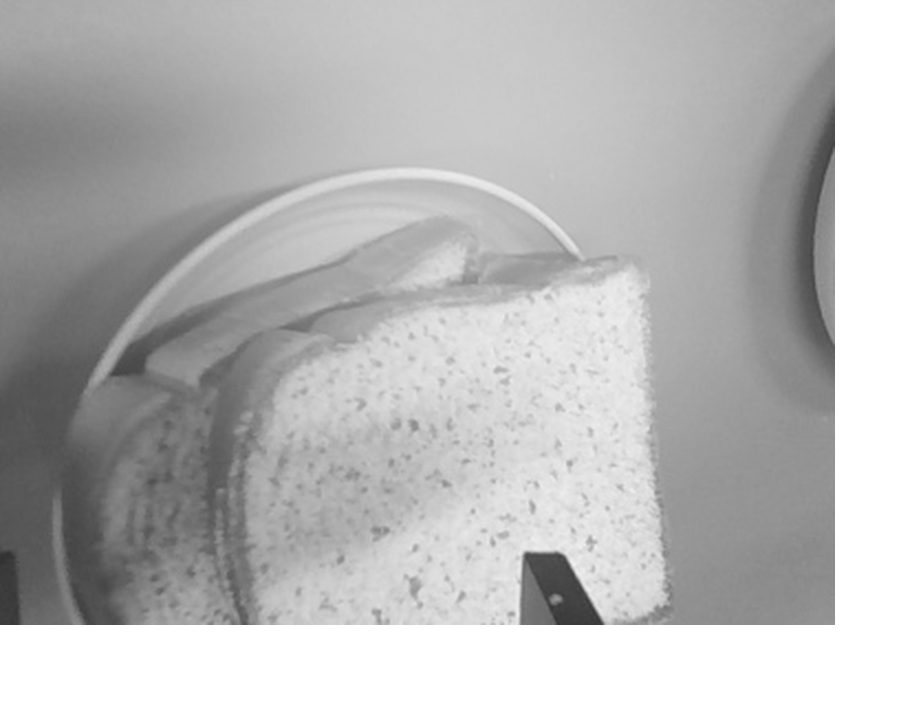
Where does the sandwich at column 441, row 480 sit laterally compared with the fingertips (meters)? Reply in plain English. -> Estimate: 0.041 m to the right.
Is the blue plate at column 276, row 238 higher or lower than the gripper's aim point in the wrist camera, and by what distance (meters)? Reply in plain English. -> Shift 0.057 m up to line up.
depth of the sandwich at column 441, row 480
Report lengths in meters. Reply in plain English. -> Roughly 0.231 m.
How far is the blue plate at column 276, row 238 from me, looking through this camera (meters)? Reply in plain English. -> About 0.250 m.
